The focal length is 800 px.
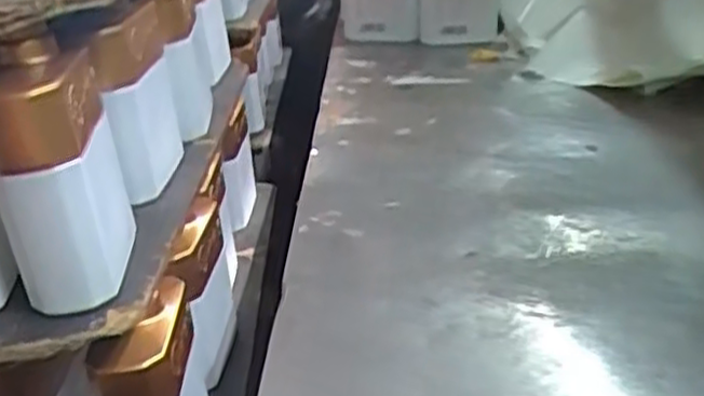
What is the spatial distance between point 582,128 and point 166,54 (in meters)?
0.350

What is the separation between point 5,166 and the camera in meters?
0.419

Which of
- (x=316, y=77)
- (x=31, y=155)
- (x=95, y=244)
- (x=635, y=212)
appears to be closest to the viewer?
(x=31, y=155)

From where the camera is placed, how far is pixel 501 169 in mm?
684

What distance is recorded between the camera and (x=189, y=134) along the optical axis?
67.4 centimetres

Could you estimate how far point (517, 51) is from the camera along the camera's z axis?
0.731 metres

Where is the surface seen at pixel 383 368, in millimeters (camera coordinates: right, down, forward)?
(19, 102, 480)

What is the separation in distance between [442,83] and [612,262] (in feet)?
0.941

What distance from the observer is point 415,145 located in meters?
0.746

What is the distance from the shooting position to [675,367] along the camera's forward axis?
46.8cm

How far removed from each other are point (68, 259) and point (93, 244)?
0.016 m

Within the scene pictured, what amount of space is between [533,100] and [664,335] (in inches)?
11.28

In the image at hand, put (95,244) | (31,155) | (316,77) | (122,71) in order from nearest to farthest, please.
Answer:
(31,155) → (95,244) → (122,71) → (316,77)

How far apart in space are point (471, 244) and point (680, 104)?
0.770ft

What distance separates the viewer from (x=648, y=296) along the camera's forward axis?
522 millimetres

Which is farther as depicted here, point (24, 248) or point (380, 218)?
point (380, 218)

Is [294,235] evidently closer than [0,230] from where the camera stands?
No

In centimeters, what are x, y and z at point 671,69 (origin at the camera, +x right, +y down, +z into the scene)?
(25.4, -10.2, 64.4)

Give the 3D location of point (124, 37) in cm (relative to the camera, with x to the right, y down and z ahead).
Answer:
(-15.3, -10.9, 54.4)

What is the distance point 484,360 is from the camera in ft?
1.559

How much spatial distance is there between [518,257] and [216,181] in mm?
296

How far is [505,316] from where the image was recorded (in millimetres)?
512

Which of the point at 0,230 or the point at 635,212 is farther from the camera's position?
the point at 635,212
